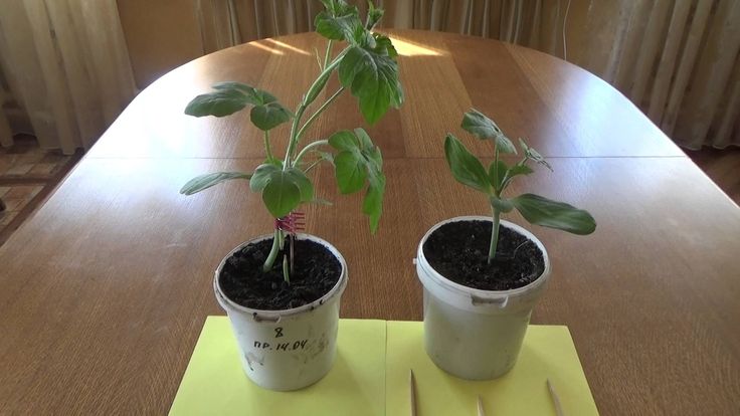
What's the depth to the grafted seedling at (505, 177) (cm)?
I'd say 79.9 centimeters.
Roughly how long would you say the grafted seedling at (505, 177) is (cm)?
16.4 centimeters.
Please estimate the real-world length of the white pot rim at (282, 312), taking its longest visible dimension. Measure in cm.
Estimated 12.3 centimeters.
